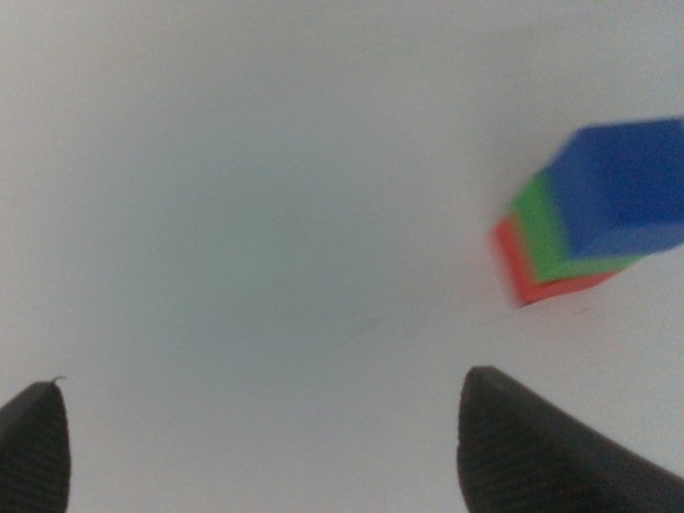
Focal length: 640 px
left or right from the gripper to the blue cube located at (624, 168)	right
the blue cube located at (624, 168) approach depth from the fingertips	6.8 inches
